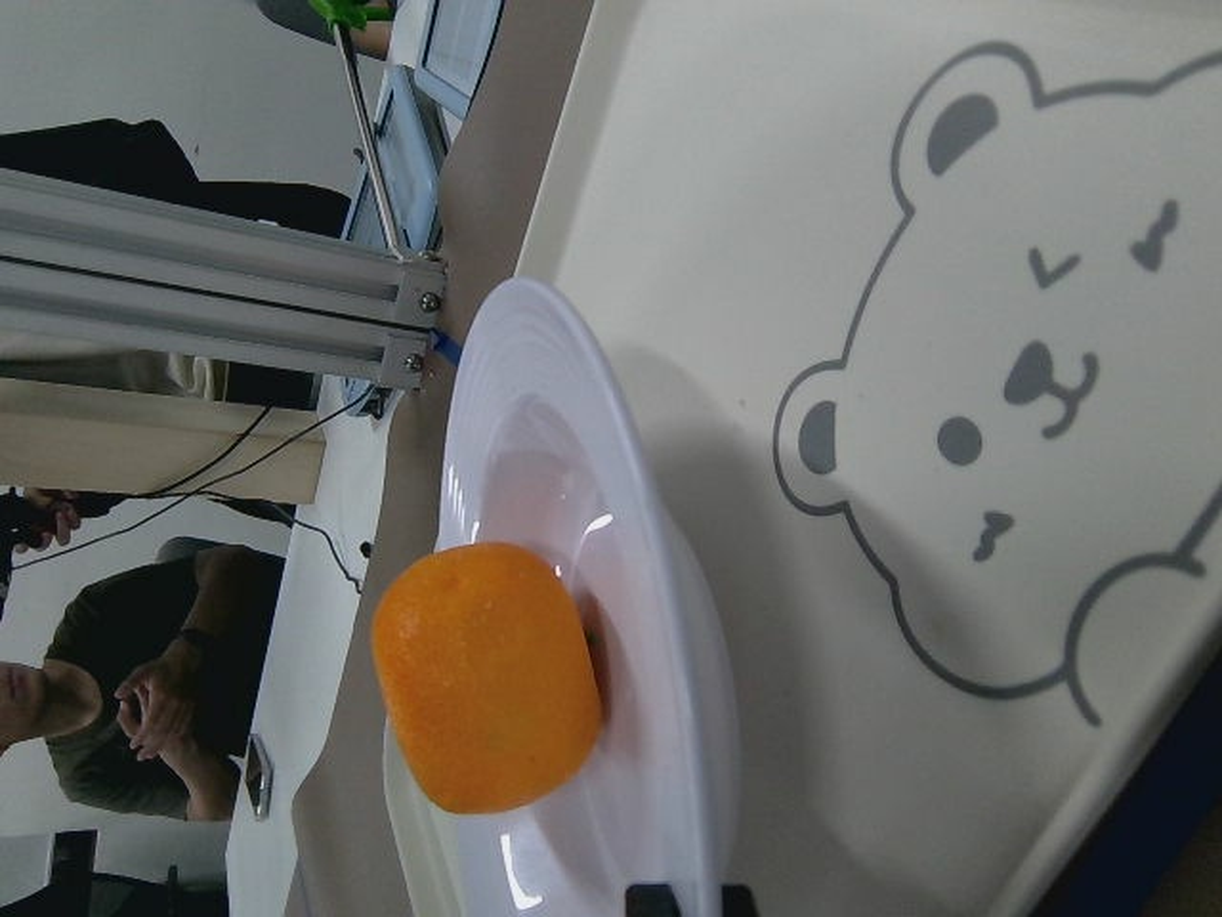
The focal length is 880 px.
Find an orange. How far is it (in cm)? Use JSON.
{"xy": [487, 702], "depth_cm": 20.5}
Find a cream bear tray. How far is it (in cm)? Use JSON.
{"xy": [800, 232], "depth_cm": 21.7}
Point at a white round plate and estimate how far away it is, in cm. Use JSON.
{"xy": [648, 556], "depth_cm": 14.2}
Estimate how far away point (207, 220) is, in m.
0.387
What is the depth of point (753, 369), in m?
0.228
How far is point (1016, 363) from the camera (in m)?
0.162
